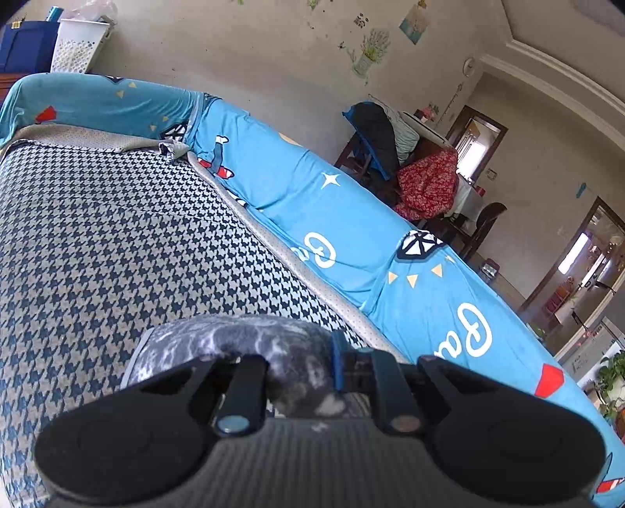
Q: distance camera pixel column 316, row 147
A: ~2.114 m
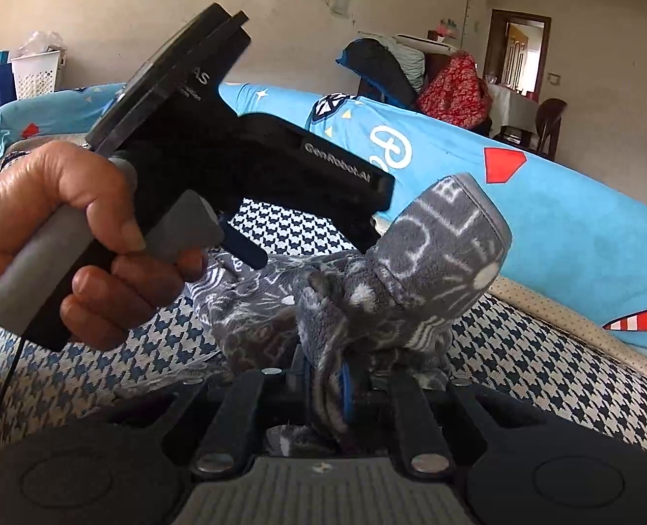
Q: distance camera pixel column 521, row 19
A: ~3.286 m
